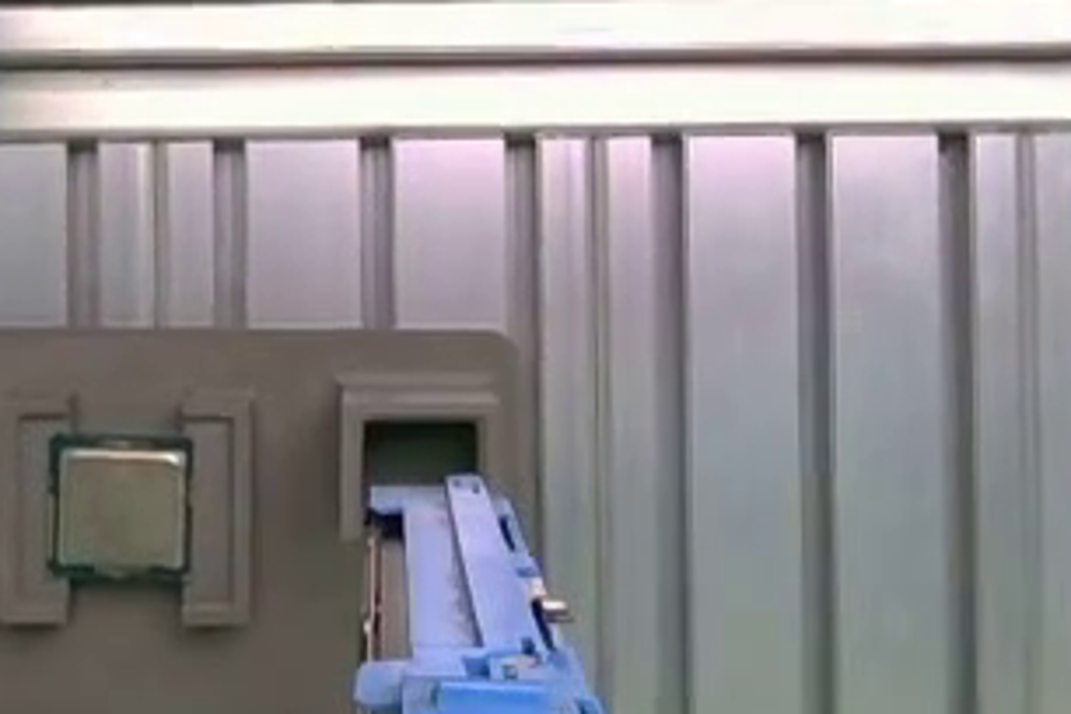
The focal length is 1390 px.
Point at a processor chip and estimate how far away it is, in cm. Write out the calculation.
Location: (120, 488)
Edges: (118, 579), (123, 439)
Span in the image = √((123 - 118)² + (579 - 439)²) = 140 px
Actual span ≈ 3.6 cm
Distance = focal length · actual span / span in the image = 1390 · 3.6 / 140 = 35.7 cm
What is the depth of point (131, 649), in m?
0.364
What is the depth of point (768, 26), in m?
0.379
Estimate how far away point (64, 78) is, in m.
0.374
